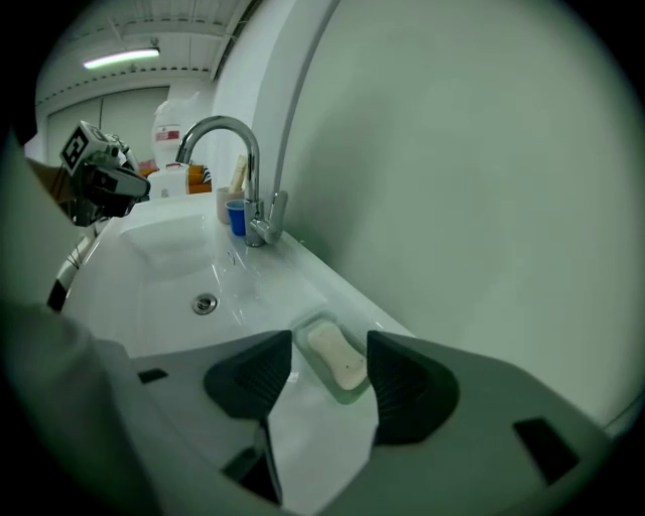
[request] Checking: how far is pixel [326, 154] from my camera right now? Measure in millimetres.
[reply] 377 millimetres
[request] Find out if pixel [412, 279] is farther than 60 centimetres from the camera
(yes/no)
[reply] no
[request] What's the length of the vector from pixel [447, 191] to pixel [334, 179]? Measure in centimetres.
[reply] 27.0 centimetres
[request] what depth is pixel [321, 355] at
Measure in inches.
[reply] 7.0 inches
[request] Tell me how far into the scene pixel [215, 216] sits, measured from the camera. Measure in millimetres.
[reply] 450 millimetres
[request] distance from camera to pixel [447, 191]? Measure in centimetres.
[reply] 20.9 centimetres
